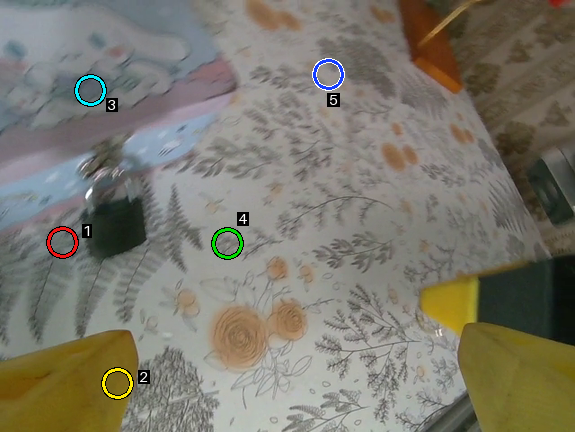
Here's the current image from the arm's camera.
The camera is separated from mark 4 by 24.7 centimetres.
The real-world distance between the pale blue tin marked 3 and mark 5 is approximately 31.6 centimetres.
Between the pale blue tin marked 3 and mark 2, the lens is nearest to mark 2.
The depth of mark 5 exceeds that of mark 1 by 22.6 centimetres.
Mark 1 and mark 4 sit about 9.9 centimetres from each other.
